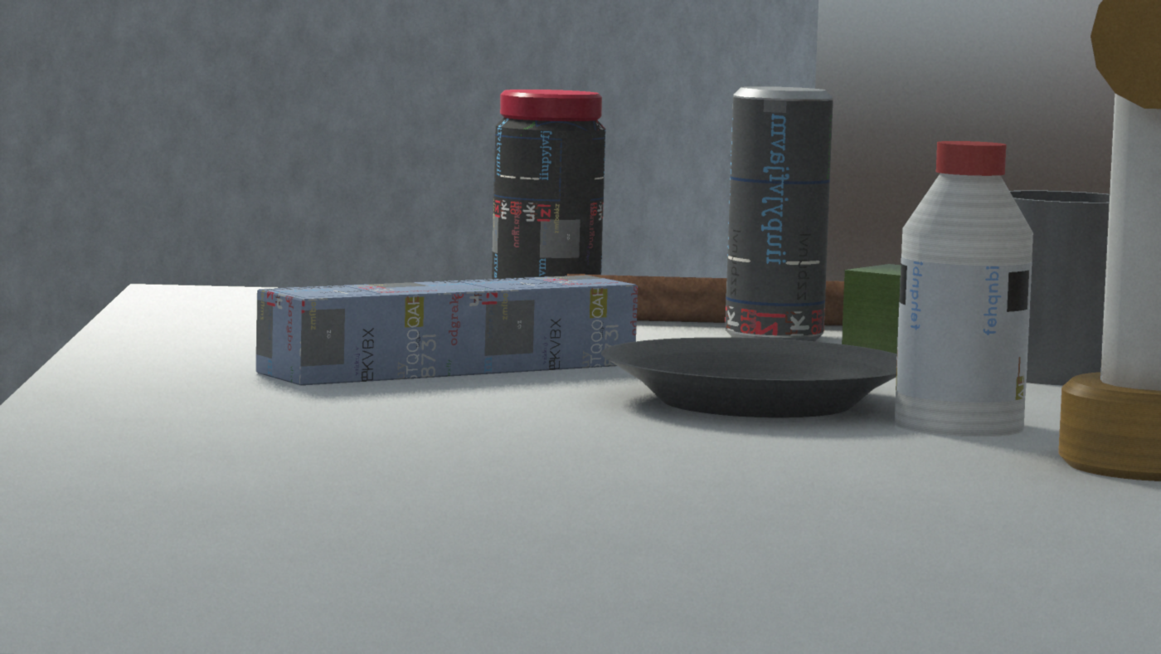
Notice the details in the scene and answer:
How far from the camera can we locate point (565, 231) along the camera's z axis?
5.546 ft

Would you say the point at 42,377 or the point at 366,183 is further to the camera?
the point at 366,183

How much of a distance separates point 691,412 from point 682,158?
201.28 inches

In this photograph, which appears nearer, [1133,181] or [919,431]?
[1133,181]

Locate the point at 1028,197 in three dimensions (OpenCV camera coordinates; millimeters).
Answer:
(227, -66, 1519)

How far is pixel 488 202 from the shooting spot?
5.878 meters

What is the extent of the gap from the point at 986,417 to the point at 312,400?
0.985 ft

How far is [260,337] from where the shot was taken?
55.94 inches

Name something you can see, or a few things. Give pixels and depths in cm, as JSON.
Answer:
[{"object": "bottle", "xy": [964, 300], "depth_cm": 129.0}, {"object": "jar", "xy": [548, 184], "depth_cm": 168.5}]

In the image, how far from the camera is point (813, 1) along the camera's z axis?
22.395 feet

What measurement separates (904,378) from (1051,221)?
0.604ft

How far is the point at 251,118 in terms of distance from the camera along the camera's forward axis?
17.313 ft

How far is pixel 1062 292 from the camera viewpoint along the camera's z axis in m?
1.459

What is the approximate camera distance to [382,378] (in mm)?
1413

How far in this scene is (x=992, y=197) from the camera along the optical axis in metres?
1.296

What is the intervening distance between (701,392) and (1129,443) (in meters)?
0.212

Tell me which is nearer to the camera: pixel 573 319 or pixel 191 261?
pixel 573 319

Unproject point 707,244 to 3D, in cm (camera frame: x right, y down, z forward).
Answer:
(27.8, -18.0, 655.4)
